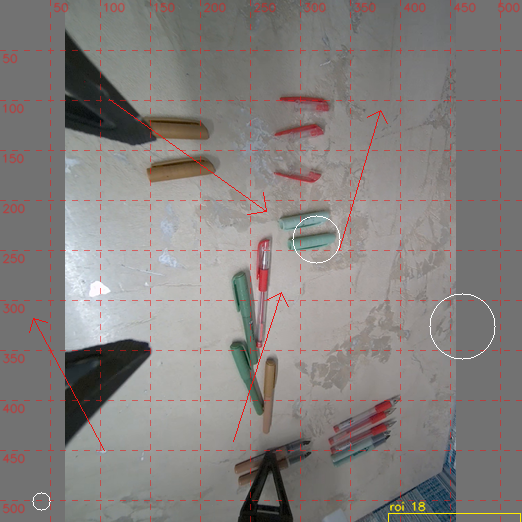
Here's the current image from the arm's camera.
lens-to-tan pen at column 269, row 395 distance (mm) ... 351
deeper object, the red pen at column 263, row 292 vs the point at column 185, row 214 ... red pen at column 263, row 292
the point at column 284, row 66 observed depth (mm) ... 212
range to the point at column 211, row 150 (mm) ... 224
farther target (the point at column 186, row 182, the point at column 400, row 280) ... point at column 400, row 280
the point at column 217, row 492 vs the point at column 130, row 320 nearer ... point at column 130, row 320
